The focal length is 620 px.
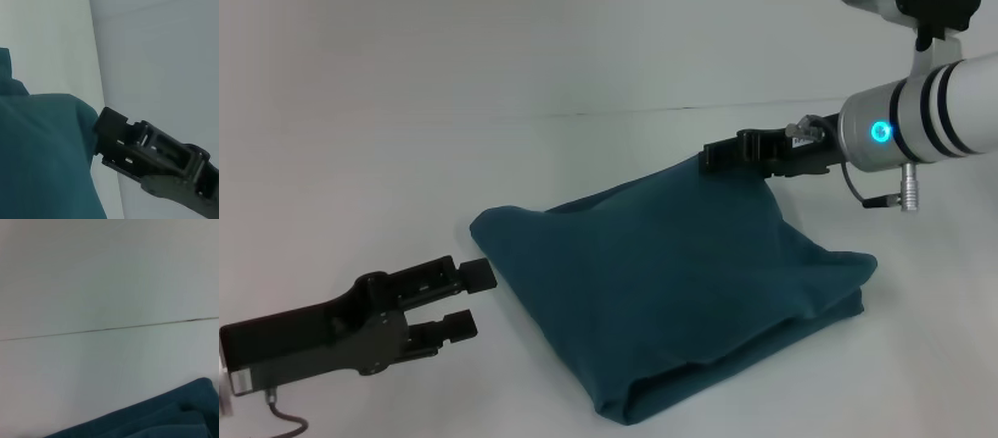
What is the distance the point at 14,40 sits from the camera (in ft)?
1.819

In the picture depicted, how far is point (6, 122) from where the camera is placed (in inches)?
10.95

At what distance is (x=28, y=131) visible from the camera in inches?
11.25

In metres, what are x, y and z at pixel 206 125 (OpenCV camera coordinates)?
(0.134, 0.023, 0.875)

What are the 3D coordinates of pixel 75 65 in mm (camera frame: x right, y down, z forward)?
(-43, -56, 790)

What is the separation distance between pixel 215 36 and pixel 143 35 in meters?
0.110

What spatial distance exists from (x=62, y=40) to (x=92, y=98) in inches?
4.92

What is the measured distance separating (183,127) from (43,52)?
0.310 m

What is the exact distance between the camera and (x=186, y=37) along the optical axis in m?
0.922

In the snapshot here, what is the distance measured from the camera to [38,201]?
0.277 meters

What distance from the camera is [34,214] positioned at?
27.4 centimetres

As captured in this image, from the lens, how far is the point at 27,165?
277 millimetres

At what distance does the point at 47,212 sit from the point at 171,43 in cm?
67.6

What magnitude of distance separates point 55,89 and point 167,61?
11.90 inches

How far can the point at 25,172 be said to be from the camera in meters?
0.276

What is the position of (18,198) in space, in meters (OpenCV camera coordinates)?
(-0.040, 0.039, 0.271)

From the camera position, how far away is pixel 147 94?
3.013 ft
